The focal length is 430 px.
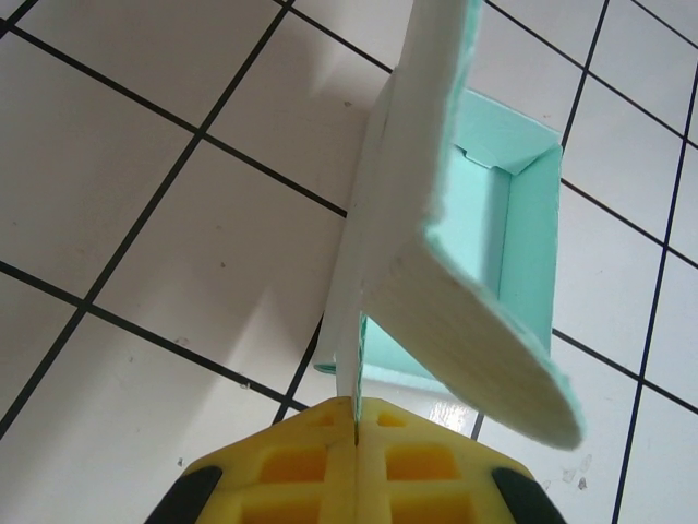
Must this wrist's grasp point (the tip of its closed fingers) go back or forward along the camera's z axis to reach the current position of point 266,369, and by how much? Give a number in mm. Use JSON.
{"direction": "forward", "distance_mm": 112}

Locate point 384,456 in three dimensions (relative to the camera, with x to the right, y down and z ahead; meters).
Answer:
(0.006, 0.031, 0.070)

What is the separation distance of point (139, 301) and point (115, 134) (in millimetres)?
83

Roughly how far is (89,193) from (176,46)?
0.093m

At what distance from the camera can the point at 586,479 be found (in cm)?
24.1

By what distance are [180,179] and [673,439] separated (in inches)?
12.82

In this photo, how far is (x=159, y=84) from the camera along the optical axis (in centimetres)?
22.1

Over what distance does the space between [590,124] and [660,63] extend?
0.350ft

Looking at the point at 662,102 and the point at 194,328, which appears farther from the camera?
the point at 662,102

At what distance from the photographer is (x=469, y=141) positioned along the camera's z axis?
0.250 meters

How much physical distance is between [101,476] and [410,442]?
164 millimetres

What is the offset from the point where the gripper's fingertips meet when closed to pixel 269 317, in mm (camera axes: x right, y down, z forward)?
(-39, -8, 118)

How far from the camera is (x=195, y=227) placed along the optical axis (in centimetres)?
21.1

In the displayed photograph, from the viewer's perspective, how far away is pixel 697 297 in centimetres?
29.7

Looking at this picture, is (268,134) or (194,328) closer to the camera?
(194,328)

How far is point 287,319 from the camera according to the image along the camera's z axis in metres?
0.214

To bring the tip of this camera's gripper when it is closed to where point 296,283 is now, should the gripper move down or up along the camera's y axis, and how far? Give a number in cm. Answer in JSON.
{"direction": "up", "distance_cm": 2.5}

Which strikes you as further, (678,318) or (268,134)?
(678,318)

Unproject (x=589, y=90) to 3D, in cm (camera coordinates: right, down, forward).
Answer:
(17.9, -12.8, 31.5)

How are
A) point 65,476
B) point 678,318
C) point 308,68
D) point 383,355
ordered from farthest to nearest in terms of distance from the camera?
point 678,318, point 308,68, point 383,355, point 65,476

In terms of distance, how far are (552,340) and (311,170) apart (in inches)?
6.79

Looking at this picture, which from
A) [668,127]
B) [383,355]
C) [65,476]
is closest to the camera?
[65,476]

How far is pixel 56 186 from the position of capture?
0.196 m

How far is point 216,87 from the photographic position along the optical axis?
0.230m

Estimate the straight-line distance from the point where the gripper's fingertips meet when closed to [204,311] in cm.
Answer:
13.0

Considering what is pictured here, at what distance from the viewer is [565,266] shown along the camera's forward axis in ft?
0.887

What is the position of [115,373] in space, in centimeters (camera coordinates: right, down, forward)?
(-10.1, 4.8, 18.7)
